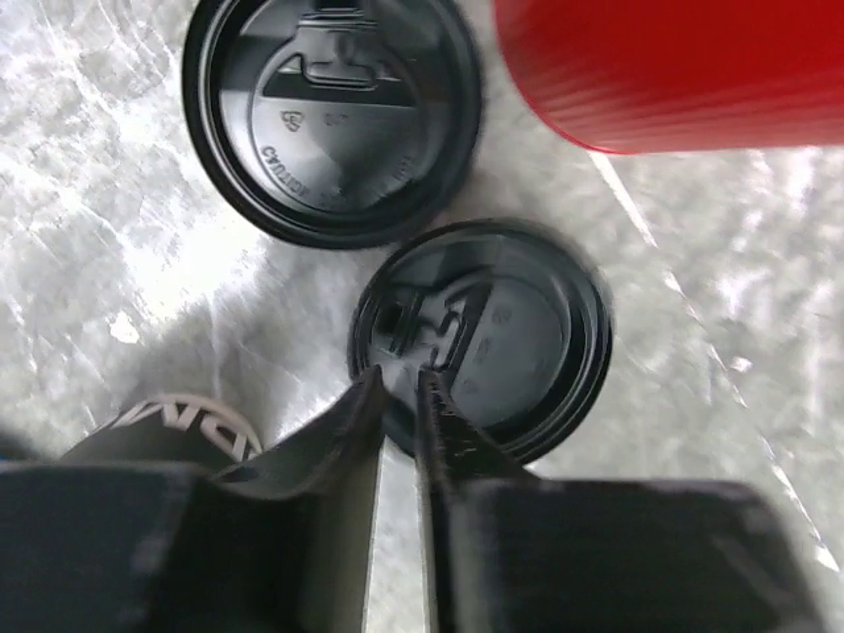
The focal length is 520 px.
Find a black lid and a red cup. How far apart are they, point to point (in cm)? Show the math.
Black lid: at (332, 111), depth ≈ 16.1 cm
Red cup: at (625, 75), depth ≈ 12.8 cm
Difference in the image plane ≈ 7.9 cm
Depth difference = 16.1 - 12.8 = 3.3 cm
Distance = √(difference in the image plane² + depth difference²) = √(7.9² + 3.3²) = 8.6 cm
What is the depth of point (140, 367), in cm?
19.2
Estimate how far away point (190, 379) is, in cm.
19.6
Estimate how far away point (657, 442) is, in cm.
23.7
